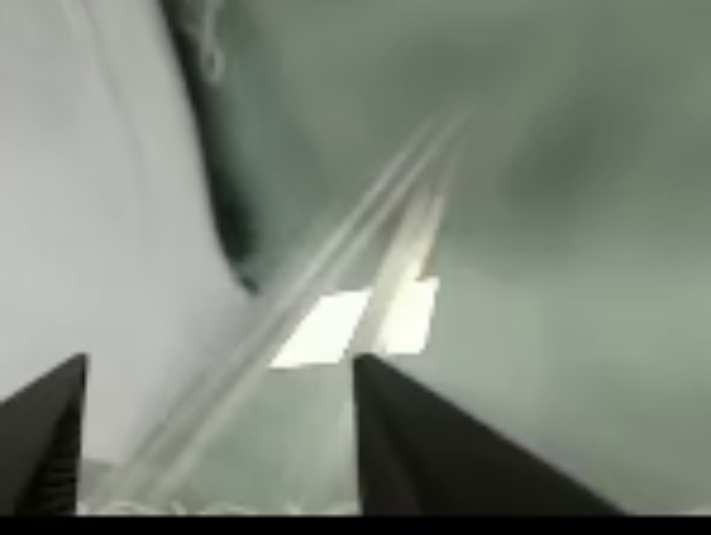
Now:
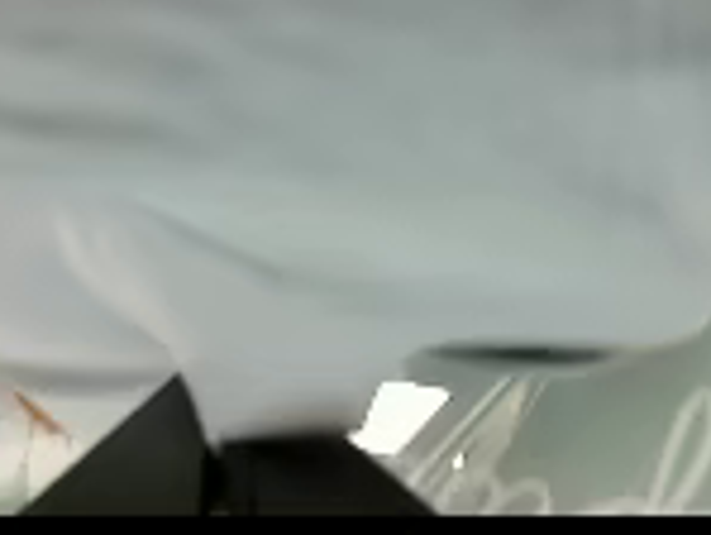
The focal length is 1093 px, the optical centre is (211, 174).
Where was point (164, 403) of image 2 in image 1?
on the gripper
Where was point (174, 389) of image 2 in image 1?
on the gripper
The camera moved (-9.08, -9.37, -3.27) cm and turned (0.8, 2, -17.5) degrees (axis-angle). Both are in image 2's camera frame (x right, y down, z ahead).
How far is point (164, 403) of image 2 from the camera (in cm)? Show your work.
Match in image 1: it moves with the camera, so can't triangulate
Estimated depth ≈ 16.9 cm
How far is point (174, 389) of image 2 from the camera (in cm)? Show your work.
Match in image 1: it moves with the camera, so can't triangulate
Estimated depth ≈ 17.6 cm
